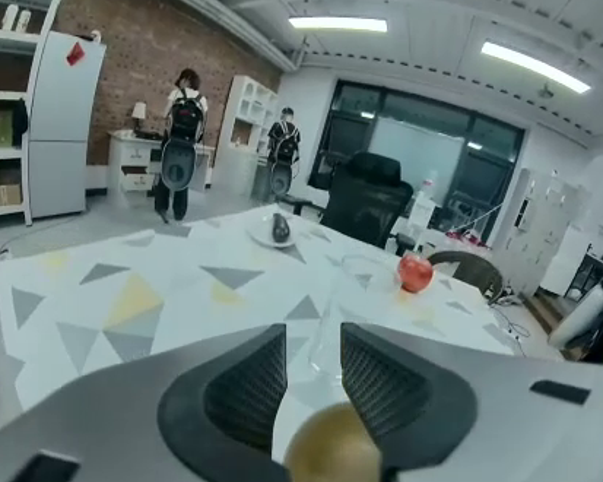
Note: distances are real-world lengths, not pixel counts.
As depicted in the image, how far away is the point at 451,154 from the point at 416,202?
1.254 m

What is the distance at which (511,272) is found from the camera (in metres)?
2.564

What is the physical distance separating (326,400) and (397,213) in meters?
1.233

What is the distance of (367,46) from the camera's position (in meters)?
2.612

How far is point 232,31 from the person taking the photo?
2.325m

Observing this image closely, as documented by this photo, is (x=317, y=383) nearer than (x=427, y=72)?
Yes

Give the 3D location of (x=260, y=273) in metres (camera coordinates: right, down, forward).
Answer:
(-0.071, 0.058, 0.382)

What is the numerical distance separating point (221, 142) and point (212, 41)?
1.549m

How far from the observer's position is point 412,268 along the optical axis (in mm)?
429

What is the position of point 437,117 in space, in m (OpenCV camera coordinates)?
(2.424, -2.181, 3.155)

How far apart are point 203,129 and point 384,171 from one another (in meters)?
1.741

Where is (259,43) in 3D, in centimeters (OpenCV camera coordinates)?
(-70.8, -302.3, 261.0)

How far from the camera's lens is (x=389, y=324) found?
1.092 ft

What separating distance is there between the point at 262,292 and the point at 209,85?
3.577 metres

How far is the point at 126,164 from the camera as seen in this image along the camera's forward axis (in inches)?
73.91

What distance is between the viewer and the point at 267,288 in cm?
35.2

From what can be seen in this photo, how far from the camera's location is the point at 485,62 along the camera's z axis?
5.879ft

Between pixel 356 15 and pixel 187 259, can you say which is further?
pixel 356 15

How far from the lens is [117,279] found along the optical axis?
10.20 inches

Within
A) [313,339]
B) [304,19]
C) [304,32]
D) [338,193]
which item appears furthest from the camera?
[304,32]

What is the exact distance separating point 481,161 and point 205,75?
4.684 metres

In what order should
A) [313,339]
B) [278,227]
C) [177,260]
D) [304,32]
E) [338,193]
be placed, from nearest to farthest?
[313,339] → [177,260] → [278,227] → [338,193] → [304,32]

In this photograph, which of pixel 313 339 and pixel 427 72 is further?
pixel 427 72
